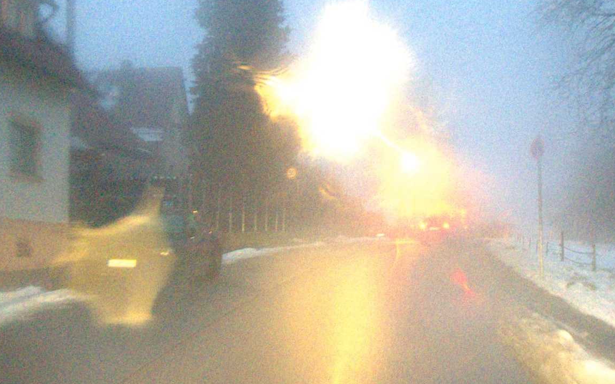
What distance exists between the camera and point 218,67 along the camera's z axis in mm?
42889

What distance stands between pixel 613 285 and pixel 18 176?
41.6ft

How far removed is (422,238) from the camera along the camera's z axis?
154 feet

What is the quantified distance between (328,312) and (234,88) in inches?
1243

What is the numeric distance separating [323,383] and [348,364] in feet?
2.88

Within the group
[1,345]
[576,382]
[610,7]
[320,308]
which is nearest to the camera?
[576,382]

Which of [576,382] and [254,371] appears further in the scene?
[254,371]

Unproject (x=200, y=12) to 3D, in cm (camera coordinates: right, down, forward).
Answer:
(-541, -867, 4416)

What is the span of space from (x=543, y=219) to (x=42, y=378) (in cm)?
1146

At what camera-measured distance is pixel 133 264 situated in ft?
53.0

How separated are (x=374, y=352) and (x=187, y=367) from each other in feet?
6.54

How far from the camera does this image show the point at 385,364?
820 centimetres

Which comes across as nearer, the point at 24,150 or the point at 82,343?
the point at 82,343

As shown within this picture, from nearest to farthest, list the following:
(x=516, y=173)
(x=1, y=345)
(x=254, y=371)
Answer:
(x=254, y=371) → (x=1, y=345) → (x=516, y=173)

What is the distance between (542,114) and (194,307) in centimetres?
798

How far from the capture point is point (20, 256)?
19511 millimetres

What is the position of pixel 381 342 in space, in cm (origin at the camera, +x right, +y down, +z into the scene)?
(85, 165, 991)

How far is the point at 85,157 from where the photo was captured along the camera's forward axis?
83.1 ft

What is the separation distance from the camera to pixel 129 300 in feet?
49.4

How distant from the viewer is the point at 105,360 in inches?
339

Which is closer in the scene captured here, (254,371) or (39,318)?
(254,371)

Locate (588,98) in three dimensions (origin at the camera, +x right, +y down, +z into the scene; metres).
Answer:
(4.47, -1.43, 13.66)

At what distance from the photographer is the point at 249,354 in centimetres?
888
